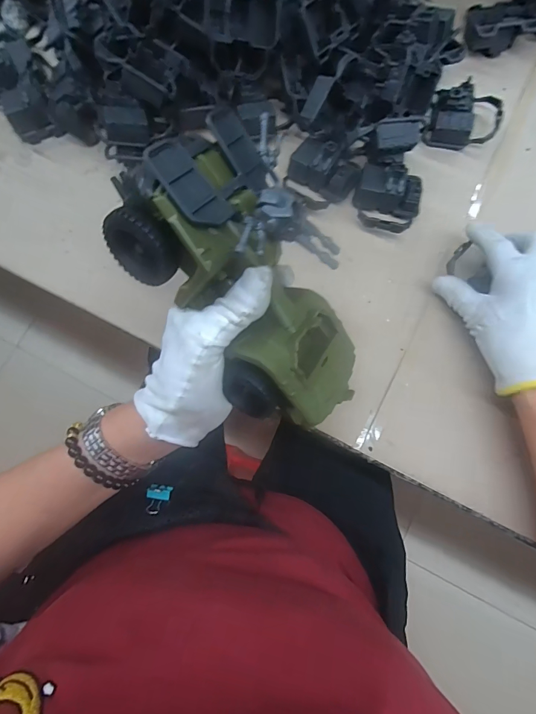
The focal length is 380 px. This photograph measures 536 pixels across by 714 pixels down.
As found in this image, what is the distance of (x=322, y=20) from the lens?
0.386m

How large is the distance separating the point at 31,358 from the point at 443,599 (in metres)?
1.313

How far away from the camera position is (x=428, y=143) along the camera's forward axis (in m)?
0.422

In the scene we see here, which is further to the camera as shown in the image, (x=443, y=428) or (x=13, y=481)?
(x=443, y=428)

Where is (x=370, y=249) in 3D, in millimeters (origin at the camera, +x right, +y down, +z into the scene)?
(107, -112, 395)

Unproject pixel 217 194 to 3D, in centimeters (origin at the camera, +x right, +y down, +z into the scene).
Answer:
(-2.5, -8.2, 19.2)

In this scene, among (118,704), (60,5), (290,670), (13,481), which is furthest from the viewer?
(60,5)

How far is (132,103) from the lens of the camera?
14.34 inches

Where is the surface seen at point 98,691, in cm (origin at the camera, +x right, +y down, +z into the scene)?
(-7.9, 15.6, 17.7)

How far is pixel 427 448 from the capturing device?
350mm

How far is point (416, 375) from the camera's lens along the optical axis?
36.3 centimetres

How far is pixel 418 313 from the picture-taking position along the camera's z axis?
37.6cm

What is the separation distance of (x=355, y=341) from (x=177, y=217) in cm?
23.8

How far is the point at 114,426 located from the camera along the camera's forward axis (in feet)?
0.830

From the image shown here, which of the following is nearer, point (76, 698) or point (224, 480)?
point (76, 698)

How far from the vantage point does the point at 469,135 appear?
400mm

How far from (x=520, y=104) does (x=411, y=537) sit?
1.059m

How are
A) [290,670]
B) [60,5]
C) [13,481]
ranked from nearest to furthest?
[290,670] → [13,481] → [60,5]

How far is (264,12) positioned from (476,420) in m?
0.438

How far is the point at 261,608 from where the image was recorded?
226 mm

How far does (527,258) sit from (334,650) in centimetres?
32.2

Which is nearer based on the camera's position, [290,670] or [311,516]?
[290,670]

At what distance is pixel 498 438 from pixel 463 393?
0.161ft
